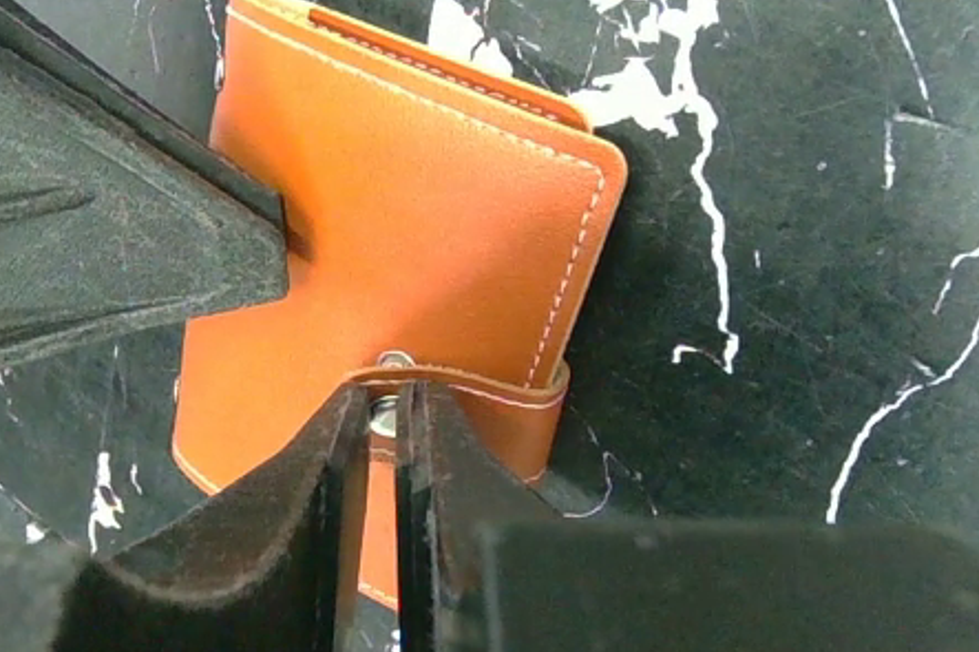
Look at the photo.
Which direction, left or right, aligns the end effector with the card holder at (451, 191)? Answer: right
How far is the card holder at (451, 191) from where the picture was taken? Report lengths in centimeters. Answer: 13.8 cm
